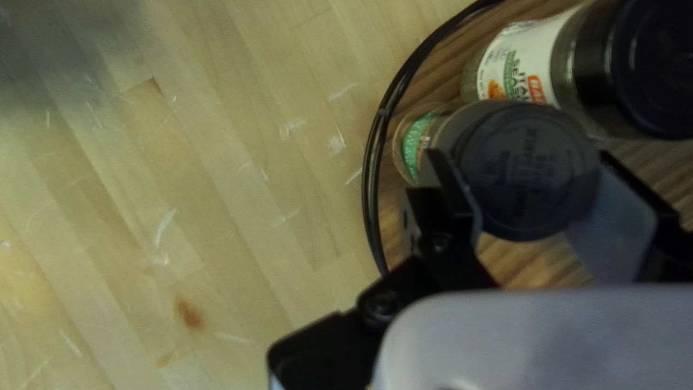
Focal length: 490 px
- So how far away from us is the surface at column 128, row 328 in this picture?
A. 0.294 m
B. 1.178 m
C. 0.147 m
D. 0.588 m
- A.
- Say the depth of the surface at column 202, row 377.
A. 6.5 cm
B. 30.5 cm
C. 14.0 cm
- B.
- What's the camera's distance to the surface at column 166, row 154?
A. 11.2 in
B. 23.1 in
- A.
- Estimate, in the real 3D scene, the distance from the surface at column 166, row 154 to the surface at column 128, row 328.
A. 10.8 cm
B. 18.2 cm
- A.
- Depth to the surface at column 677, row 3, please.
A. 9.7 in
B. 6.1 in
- B.
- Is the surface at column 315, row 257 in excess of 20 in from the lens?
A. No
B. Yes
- A.
